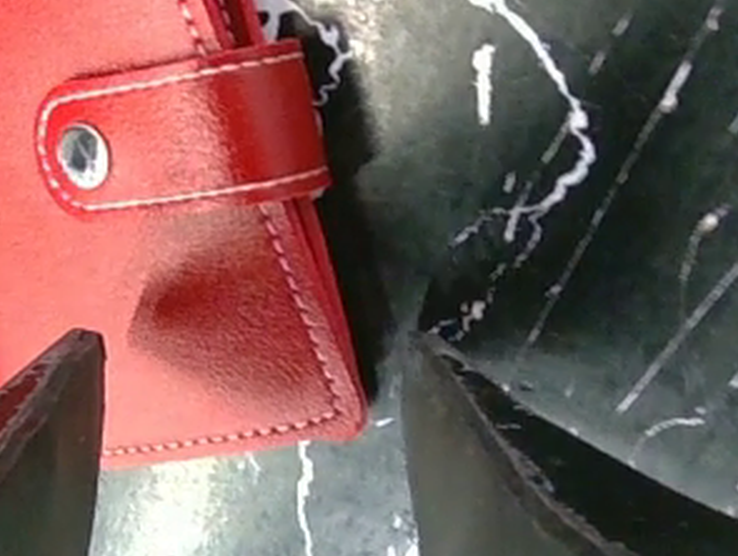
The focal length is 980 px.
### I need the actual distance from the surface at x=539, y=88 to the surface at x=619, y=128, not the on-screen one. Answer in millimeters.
12 mm

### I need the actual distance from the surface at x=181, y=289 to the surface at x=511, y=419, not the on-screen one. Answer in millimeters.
62 mm

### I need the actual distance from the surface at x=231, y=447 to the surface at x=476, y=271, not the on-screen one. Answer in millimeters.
49 mm

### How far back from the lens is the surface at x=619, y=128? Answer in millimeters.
132 mm

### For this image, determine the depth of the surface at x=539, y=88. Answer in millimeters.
134 mm

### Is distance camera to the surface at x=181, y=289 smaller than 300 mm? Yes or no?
yes

